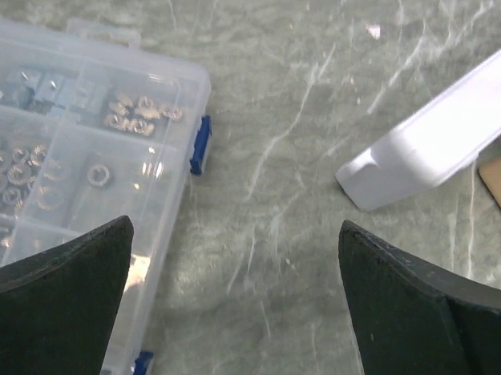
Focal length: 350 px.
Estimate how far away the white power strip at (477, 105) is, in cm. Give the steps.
Physical span ≈ 3.0 cm
Opposite edges: (459, 80), (499, 135)
Span in pixels = √((499 − 459)² + (135 − 80)²) = 68 px
Depth = focal length × physical span / span in pixels = 350 × 3.0 / 68 = 15.4 cm
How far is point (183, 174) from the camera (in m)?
0.172
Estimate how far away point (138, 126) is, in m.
0.180
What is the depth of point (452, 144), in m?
0.146
